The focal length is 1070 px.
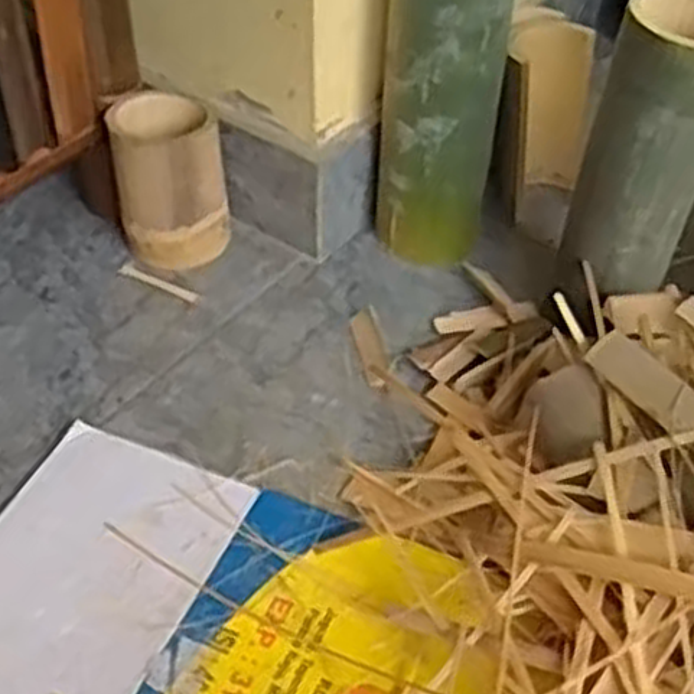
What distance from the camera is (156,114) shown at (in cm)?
86.3

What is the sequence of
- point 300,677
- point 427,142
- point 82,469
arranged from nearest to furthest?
point 300,677 < point 82,469 < point 427,142

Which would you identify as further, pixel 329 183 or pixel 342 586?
pixel 329 183

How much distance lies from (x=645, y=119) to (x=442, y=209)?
0.749 ft

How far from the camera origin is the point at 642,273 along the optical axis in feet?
2.528

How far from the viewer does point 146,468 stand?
0.733 m

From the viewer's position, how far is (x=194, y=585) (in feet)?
2.221

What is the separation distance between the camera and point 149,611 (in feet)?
2.180

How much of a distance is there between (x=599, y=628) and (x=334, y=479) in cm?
21.4

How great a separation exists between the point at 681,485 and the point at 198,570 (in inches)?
11.92

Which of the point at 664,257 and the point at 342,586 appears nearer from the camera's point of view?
the point at 342,586

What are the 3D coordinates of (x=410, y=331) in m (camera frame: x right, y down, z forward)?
(0.050, -0.013, 0.847)

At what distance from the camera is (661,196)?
28.27 inches

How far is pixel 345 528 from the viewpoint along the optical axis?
706mm

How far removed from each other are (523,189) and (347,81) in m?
0.200

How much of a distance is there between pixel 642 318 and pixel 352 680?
315mm

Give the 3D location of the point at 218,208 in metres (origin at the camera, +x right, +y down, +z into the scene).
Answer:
(-0.106, -0.114, 0.883)

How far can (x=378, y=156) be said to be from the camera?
0.897 metres

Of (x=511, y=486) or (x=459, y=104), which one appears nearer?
(x=511, y=486)

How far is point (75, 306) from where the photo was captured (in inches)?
34.05

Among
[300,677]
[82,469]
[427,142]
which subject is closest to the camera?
[300,677]

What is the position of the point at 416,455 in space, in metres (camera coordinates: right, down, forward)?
(0.049, 0.075, 0.749)

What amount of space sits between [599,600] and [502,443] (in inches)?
5.63
